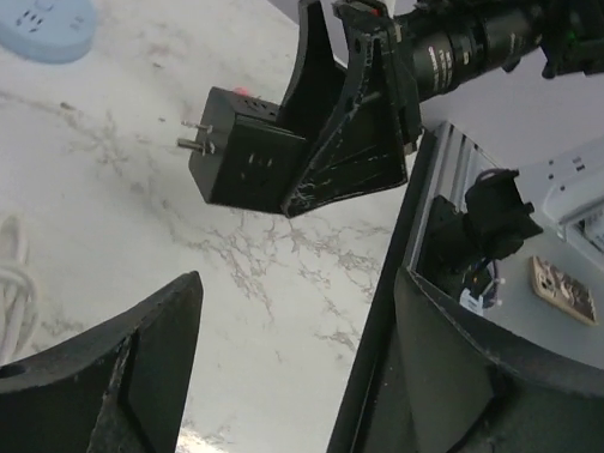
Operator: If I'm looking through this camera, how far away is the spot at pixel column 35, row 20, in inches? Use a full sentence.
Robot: The spot at pixel column 35, row 20 lies at roughly 17.7 inches from the camera.
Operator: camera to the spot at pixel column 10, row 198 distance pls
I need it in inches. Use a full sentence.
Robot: The spot at pixel column 10, row 198 appears at a camera distance of 15.3 inches.
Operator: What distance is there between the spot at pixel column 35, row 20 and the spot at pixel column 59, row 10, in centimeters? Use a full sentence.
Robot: The spot at pixel column 59, row 10 lies at a distance from the spot at pixel column 35, row 20 of about 3.0 centimeters.
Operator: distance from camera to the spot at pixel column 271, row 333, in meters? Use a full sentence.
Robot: In camera coordinates, the spot at pixel column 271, row 333 has a depth of 0.458 meters.
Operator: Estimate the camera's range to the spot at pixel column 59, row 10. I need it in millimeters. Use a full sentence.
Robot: Seen from the camera, the spot at pixel column 59, row 10 lies at a depth of 468 millimeters.
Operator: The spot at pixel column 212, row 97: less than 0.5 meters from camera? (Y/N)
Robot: Y
